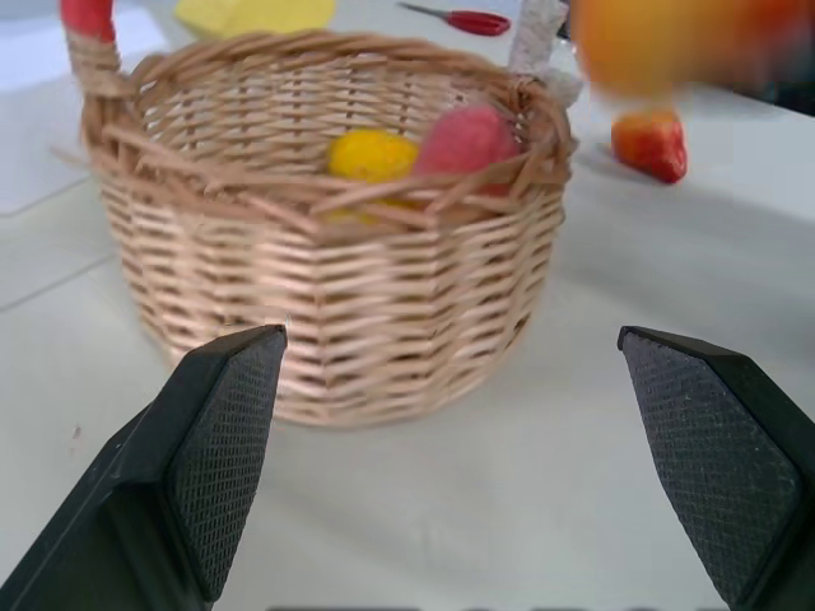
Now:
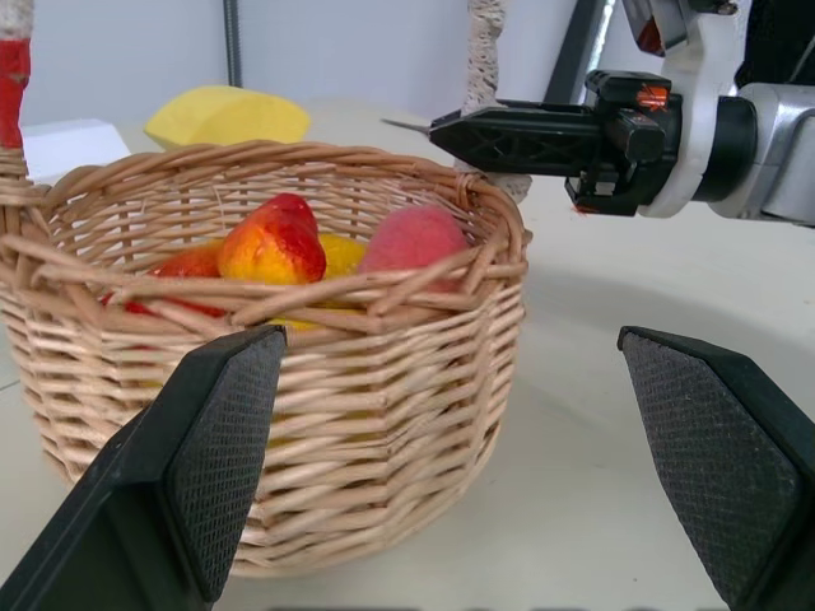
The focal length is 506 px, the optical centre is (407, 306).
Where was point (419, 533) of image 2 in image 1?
[451, 403]
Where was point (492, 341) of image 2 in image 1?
[532, 242]
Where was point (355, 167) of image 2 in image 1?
[407, 61]
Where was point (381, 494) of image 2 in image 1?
[424, 367]
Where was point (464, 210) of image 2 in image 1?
[513, 112]
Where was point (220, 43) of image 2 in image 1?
out of view
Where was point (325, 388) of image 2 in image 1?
[383, 275]
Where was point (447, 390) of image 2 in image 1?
[488, 283]
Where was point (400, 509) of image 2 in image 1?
[439, 381]
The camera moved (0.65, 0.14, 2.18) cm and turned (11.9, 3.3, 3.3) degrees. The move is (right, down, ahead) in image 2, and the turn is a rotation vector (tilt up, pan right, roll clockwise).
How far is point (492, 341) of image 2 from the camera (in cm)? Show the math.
In image 1: (532, 242)
Lens distortion: small
With the camera's turn undone = (532, 242) rotated by (-11.9, -3.3, -3.3) degrees = (500, 341)
Parallax in x = 500 - 492 = 8 px, too small to triangulate
Depth ≈ 17.2 cm
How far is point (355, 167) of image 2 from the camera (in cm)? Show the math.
In image 1: (407, 61)
Lens distortion: small
With the camera's turn undone = (407, 61) rotated by (-11.9, -3.3, -3.3) degrees = (369, 181)
Parallax in x = 369 - 355 = 14 px
Pixels from centre = 369 - 407 = -38 px
Depth = (focal length * move right - pixels from centre * move ahead) / parallax = (506 * 0.65 - (-38) * 2.18) / 14 = (328.9 - (-82.84)) / 14 = 411.74 / 14 = 29.4 cm
